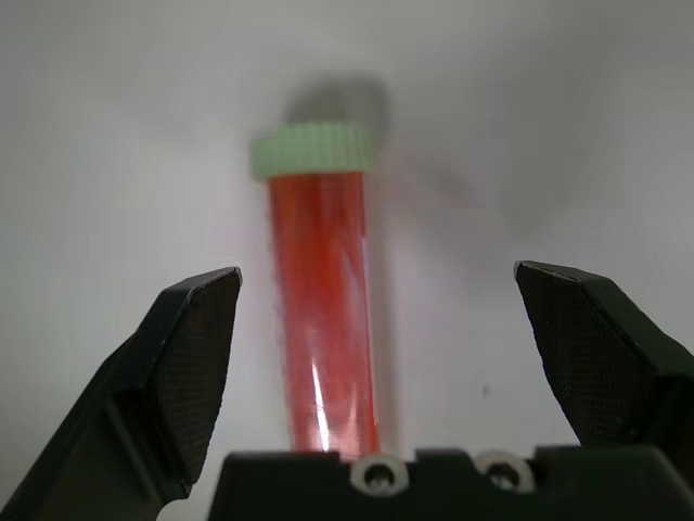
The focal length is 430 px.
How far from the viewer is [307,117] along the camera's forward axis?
127 millimetres

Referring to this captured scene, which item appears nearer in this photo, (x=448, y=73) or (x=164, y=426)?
(x=164, y=426)

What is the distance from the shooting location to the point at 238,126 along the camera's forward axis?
130mm

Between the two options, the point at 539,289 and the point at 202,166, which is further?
the point at 202,166

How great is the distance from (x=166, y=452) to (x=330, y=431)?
0.196 ft

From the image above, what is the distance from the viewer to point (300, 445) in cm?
11.6

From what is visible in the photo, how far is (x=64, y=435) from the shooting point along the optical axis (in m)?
0.054

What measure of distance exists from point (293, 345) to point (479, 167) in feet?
0.234

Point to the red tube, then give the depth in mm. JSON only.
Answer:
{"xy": [323, 325], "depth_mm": 116}

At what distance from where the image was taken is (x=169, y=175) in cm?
13.6

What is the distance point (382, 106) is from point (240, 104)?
4.3 cm

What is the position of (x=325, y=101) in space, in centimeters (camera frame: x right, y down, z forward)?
(-0.5, -4.6, 12.5)

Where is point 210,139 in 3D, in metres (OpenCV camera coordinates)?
(-0.040, -0.037, 0.132)

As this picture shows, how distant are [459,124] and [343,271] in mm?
52

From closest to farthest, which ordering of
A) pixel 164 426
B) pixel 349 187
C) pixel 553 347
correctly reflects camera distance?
pixel 164 426 < pixel 553 347 < pixel 349 187

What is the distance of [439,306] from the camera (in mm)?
127

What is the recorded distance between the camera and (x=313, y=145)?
0.105 meters

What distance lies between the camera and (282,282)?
0.382 ft
